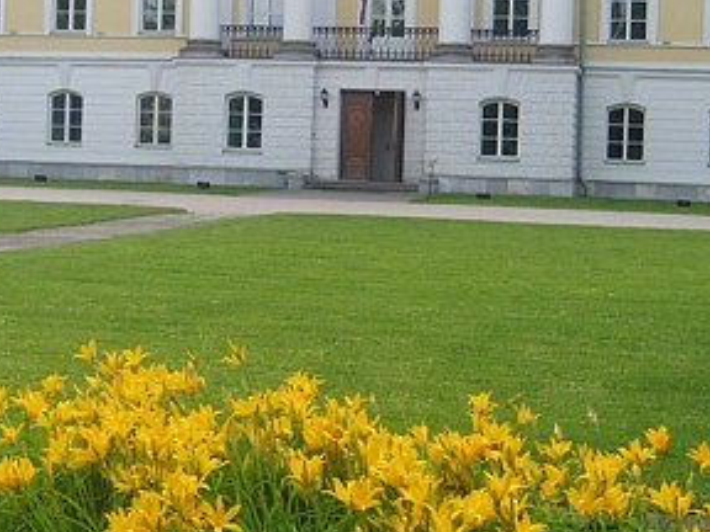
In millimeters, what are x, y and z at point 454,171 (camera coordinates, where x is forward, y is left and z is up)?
(47353, -2847, 2716)

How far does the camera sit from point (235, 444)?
17.4 feet

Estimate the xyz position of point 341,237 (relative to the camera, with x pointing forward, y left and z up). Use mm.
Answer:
(25855, 214, 444)

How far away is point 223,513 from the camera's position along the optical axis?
4.51 meters

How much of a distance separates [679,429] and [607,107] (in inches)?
1579

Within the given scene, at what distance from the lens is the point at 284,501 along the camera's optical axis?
5.06 meters

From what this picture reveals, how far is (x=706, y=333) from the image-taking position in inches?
568

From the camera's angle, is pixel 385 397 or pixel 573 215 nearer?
pixel 385 397

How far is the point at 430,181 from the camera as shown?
4746cm

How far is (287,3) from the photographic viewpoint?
48234mm

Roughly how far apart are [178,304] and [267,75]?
33216mm

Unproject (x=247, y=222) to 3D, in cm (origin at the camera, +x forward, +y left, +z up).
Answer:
(2914, 189, 76)

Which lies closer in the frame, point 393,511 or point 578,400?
point 393,511

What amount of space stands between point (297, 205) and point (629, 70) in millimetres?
15081

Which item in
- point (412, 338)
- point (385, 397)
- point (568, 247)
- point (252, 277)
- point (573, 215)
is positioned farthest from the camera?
point (573, 215)

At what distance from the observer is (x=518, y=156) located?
155 feet

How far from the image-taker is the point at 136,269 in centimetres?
1906

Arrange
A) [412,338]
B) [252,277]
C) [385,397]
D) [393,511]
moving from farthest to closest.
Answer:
[252,277] > [412,338] > [385,397] > [393,511]

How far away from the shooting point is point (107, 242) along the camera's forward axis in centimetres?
2309

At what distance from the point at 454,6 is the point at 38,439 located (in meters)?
42.0

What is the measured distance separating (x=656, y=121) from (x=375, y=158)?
325 inches

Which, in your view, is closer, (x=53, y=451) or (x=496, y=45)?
(x=53, y=451)

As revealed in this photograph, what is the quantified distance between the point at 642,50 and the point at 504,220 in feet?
58.0
